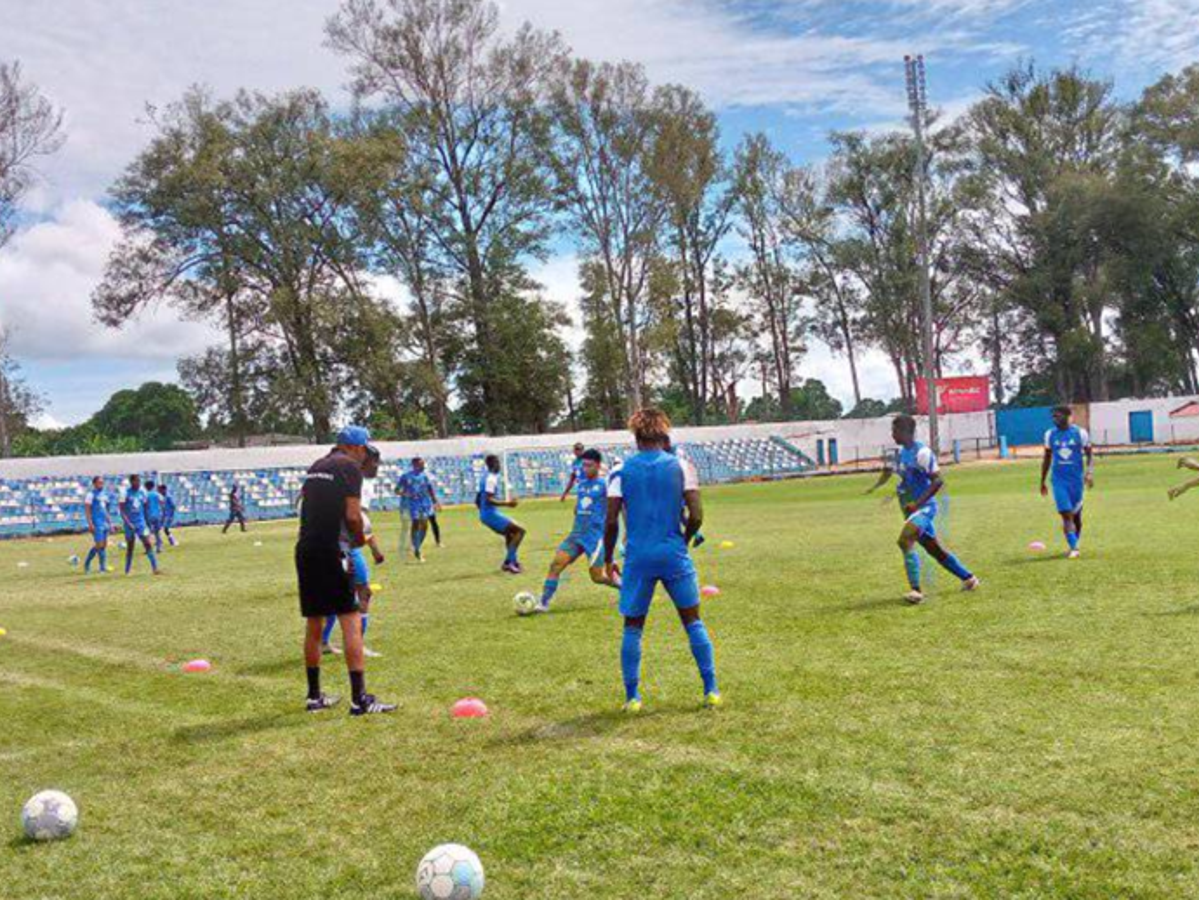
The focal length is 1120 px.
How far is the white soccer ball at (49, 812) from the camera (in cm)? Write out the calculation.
Edges: (20, 815), (79, 815)
Physical span ≈ 30.5 cm
Span in the image = 79 - 20 = 59 px
Depth = focal length × physical span / span in the image = 1120 × 30.5 / 59 = 579.0 cm
